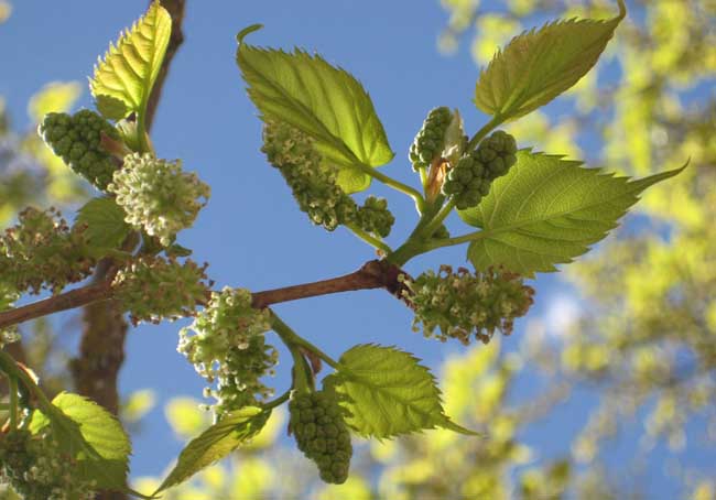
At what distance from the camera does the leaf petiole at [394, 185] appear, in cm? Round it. 27
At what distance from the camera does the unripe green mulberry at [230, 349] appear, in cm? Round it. 25
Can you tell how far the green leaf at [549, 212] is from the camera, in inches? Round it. 10
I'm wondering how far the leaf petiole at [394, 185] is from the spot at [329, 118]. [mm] 20
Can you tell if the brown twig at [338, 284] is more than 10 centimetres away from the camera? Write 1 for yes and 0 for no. 1
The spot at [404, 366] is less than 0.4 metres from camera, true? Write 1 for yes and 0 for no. 1
